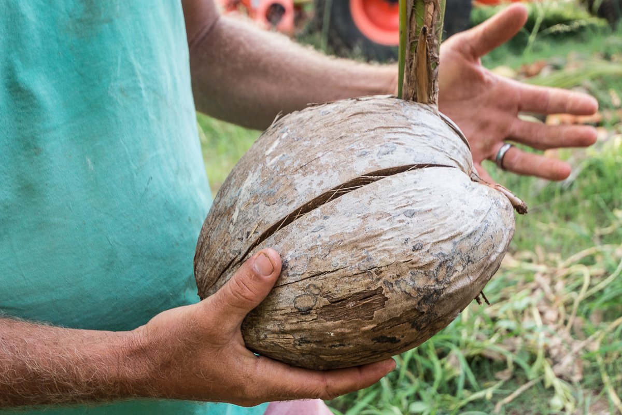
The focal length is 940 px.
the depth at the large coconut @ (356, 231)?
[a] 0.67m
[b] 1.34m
[a] 0.67m

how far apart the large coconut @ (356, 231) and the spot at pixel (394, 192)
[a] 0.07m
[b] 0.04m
[b] 0.04m

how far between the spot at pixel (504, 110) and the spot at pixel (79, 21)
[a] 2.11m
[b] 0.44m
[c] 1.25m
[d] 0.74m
[b] 0.44m

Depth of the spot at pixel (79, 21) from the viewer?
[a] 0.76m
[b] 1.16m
[a] 0.76m

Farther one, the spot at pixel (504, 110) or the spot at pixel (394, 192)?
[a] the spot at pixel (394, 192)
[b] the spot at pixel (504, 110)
[b] the spot at pixel (504, 110)

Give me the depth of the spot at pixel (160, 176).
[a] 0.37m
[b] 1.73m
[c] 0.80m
[c] 0.80m

